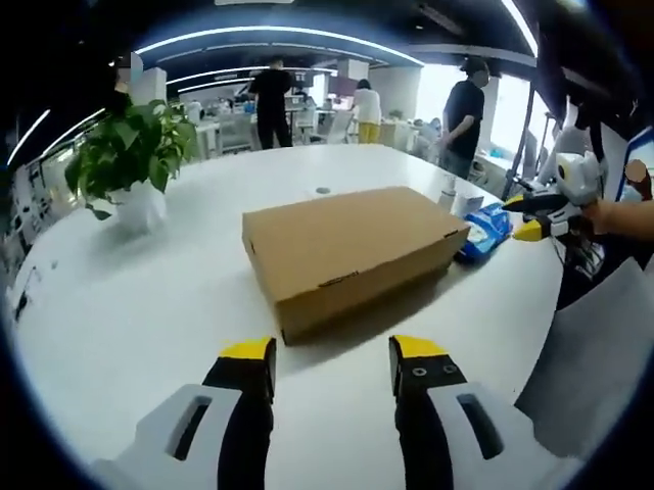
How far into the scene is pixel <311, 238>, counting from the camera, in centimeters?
23.6
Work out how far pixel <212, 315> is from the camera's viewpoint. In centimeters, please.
23.7
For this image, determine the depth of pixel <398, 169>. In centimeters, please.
78.7
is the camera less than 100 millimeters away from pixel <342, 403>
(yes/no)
no
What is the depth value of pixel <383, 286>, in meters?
0.236
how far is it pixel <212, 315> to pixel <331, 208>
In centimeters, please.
21.6
